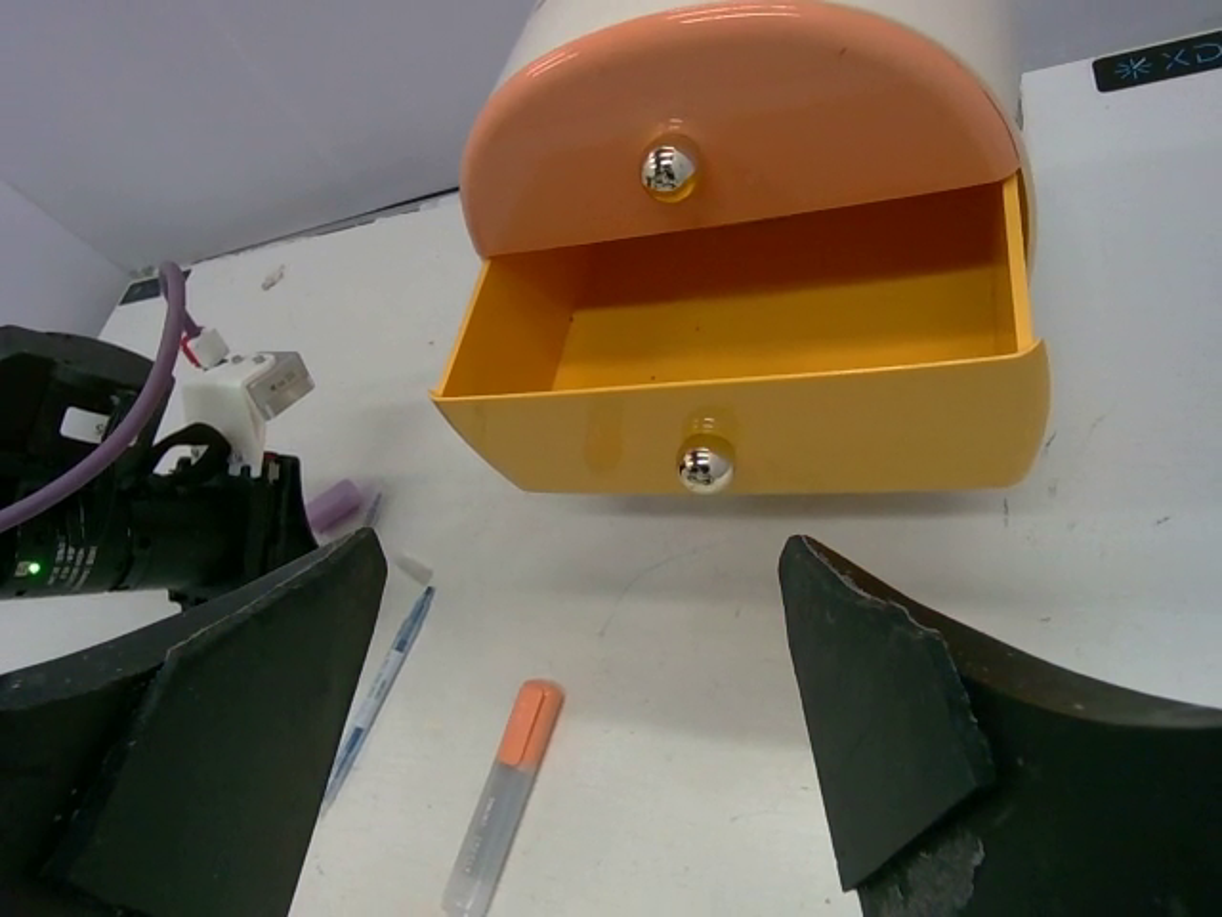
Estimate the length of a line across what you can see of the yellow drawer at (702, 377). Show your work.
Real size ≈ 21.2 cm
Edges: (448, 417), (1029, 326)
Size in the image = √((1029 - 448)² + (417 - 326)²) = 588 px
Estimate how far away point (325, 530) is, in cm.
54.3
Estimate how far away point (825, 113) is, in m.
0.24
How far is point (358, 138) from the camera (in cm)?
70.4
